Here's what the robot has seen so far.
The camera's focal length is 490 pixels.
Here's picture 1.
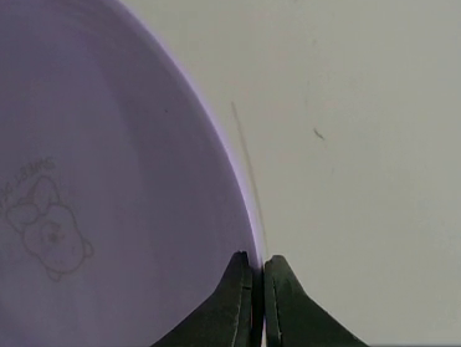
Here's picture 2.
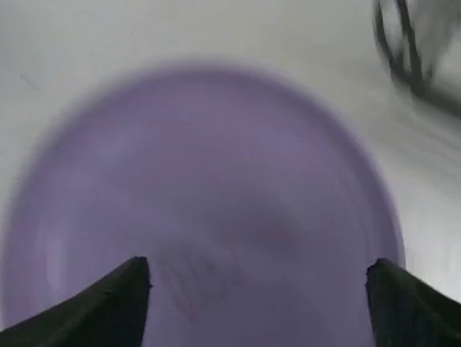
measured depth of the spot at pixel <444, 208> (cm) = 22
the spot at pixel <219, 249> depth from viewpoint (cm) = 24
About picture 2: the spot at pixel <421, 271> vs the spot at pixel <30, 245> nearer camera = spot at pixel <421, 271>
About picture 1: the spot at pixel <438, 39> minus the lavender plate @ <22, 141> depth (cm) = 17
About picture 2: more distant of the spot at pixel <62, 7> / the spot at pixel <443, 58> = spot at pixel <62, 7>
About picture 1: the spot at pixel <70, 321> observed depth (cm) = 20
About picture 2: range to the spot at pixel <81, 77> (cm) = 28
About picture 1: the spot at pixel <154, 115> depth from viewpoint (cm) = 18
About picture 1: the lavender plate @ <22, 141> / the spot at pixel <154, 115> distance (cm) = 5
